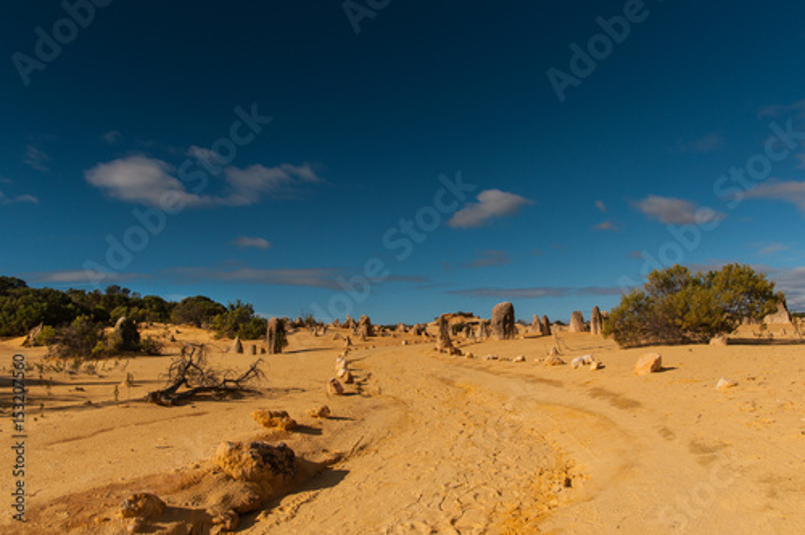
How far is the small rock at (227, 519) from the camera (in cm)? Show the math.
Opposite edges: (212, 520), (239, 520)
Real size ≈ 30.4 cm
Size in the image = 239 - 212 = 27 px
Focal length ≈ 420 px
Depth = focal length * real size / size in the image = 420 * 30.4 / 27 = 472.9 cm
